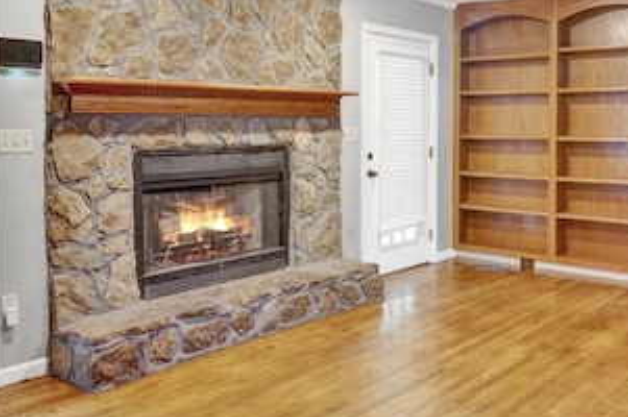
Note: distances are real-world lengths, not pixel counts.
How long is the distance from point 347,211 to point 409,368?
6.75 feet

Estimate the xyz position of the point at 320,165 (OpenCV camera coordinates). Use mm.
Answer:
(66, -316, 5364)

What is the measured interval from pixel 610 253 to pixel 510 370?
2.76 m

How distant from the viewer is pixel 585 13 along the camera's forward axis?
19.2 ft

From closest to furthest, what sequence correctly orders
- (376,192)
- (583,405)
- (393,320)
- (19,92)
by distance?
(583,405), (19,92), (393,320), (376,192)

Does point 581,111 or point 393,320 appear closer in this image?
point 393,320

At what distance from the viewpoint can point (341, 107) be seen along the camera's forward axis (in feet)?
18.1

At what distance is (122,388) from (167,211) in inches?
48.8

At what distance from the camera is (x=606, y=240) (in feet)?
19.5

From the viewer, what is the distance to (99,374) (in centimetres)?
369

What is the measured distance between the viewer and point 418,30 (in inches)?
245

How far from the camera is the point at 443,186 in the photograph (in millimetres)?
6659

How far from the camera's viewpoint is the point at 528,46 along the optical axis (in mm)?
6287

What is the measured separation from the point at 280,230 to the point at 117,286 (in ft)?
4.19

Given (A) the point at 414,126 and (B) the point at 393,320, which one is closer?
(B) the point at 393,320

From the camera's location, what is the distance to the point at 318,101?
5195mm

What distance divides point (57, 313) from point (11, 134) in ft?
3.11

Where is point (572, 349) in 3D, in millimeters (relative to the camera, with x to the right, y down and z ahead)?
(1490, 812, 3970)

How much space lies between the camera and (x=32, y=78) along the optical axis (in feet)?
12.7

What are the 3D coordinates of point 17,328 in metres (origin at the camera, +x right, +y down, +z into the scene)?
(-1.46, 0.60, 3.91)

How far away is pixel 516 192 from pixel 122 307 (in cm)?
375

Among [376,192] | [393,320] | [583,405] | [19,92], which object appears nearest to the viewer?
[583,405]

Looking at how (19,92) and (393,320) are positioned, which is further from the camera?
(393,320)
